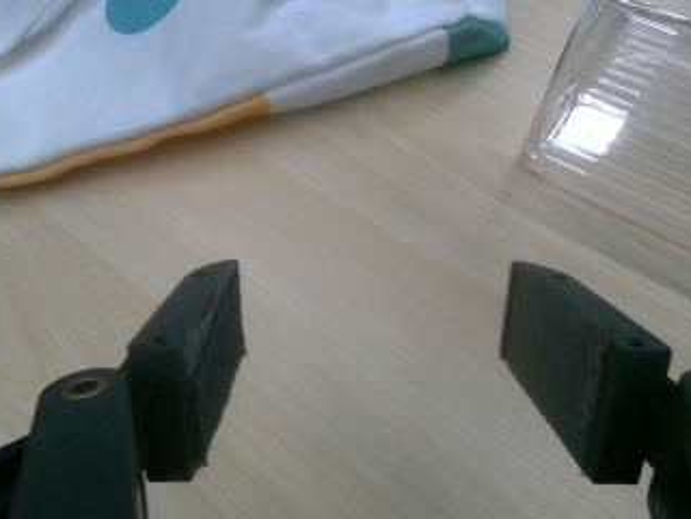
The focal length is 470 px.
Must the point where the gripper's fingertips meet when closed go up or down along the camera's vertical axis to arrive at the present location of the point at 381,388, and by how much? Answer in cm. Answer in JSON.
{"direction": "down", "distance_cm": 3.7}

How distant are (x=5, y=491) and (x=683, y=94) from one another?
30.0cm

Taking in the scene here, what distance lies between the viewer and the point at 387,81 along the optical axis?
0.24 meters

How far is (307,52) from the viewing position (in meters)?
0.22

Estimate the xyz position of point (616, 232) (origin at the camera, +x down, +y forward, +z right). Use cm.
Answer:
(-1.1, 19.5, 11.1)

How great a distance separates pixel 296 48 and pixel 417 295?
0.13 meters

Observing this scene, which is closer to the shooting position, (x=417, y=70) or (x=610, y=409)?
(x=610, y=409)

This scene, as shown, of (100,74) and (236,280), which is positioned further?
(100,74)

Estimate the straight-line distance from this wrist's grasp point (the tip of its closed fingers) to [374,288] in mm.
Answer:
69

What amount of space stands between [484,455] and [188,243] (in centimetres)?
13.6

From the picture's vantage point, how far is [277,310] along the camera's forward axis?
0.580 ft

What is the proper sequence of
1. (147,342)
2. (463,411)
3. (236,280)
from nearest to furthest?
1. (147,342)
2. (236,280)
3. (463,411)

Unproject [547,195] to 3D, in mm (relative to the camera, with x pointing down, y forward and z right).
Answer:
(-27, 205, 87)

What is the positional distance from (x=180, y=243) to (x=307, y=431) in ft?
0.30

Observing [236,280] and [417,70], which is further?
[417,70]

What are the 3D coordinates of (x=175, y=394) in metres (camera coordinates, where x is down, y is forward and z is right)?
(0.019, 0.066, -0.024)

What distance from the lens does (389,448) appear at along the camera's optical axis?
15.1cm

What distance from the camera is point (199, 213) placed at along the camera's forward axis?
20.1 cm

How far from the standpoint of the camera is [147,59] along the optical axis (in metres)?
0.23

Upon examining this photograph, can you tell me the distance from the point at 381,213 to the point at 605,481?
14.1 centimetres

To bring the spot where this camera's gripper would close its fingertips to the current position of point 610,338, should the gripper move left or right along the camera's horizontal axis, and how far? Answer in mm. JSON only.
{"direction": "right", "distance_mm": 34}

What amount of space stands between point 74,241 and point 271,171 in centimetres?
8.9

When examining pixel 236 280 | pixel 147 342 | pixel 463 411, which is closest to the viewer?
pixel 147 342

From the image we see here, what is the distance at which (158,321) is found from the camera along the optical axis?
0.07m

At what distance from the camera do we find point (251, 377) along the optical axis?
163 mm

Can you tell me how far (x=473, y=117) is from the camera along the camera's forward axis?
23.0 centimetres

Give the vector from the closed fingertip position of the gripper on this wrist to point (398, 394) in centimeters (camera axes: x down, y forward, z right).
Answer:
(3.9, 4.7, 1.3)
